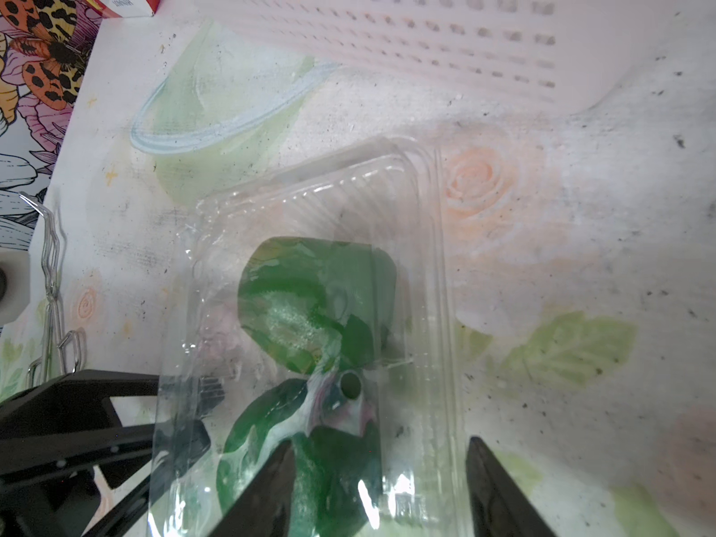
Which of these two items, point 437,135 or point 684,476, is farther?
point 437,135

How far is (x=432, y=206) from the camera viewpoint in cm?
16.9

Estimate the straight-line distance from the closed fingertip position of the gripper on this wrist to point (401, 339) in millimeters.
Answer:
74

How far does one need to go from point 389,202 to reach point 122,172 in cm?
31.6

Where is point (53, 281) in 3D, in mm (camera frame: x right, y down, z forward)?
(-341, 14, 363)

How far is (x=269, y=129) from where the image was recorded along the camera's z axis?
0.24 m

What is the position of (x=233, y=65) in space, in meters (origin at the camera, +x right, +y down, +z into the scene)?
(-0.109, -0.168, 0.282)

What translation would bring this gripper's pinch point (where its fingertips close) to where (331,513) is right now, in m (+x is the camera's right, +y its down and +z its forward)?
(-0.017, 0.029, 0.014)

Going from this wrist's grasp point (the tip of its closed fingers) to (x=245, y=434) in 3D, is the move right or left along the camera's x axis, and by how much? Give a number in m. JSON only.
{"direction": "left", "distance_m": 0.055}

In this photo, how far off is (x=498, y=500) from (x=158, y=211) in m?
0.33

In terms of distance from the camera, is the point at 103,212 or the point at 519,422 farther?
the point at 103,212

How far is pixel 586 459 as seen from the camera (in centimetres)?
11.7

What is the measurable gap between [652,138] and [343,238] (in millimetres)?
160

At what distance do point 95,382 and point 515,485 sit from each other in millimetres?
222

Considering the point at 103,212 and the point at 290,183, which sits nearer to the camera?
the point at 290,183

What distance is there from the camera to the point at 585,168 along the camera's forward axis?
0.450ft

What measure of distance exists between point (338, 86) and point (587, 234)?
0.595 feet

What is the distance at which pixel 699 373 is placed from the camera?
0.348ft

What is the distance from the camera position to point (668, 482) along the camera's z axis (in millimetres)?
104

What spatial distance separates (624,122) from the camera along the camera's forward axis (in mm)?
133

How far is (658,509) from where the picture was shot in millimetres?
104

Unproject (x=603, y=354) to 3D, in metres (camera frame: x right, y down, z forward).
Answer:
(0.106, 0.035, 0.121)

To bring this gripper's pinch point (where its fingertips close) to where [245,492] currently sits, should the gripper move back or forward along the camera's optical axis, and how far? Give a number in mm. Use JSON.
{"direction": "back", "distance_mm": 21}

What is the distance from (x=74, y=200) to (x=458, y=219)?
0.44 m

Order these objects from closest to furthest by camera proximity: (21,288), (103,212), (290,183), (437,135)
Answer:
(437,135) → (290,183) → (103,212) → (21,288)

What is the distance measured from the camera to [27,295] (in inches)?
15.24

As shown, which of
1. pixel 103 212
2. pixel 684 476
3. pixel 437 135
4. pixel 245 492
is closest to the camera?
pixel 245 492
